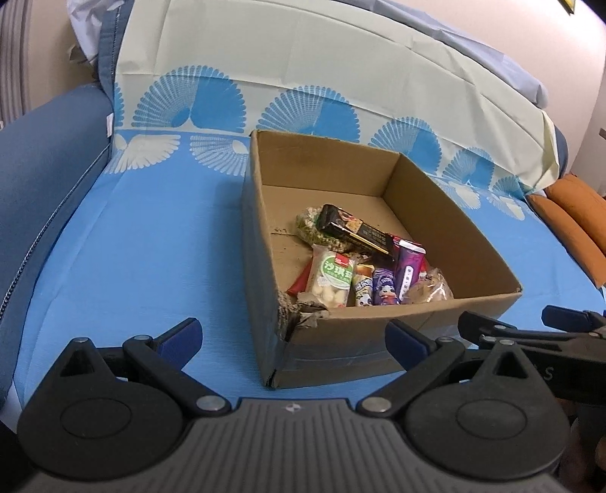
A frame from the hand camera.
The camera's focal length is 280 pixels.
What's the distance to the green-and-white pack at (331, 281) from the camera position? Approx. 29 centimeters.
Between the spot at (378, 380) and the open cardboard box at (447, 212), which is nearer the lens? The spot at (378, 380).
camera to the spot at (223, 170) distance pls Approx. 54 centimeters.
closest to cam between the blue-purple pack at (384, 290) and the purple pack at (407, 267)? The blue-purple pack.
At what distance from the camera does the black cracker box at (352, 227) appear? Approx. 36 centimeters.
